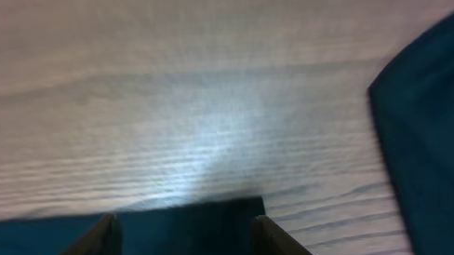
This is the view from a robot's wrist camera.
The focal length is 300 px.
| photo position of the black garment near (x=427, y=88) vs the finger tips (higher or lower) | higher |
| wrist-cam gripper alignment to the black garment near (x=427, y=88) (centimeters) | 16.3 to the right / 0.7 up |
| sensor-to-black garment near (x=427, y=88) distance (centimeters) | 20.1 |
